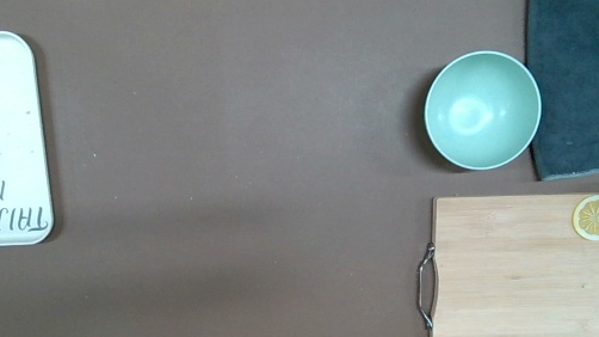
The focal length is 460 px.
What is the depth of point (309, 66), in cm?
57.2
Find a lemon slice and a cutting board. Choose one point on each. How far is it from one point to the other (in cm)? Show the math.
Lemon slice: pixel (597, 213), depth: about 58.1 cm
Cutting board: pixel (529, 288), depth: about 59.9 cm
Difference in the image plane: about 12.5 cm
Depth difference = 59.9 - 58.1 = 1.8 cm
Distance = sqrt(difference in the image plane^2 + depth difference^2) = sqrt(12.5^2 + 1.8^2) = 12.6 cm
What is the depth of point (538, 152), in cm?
58.0
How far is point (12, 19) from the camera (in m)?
0.57
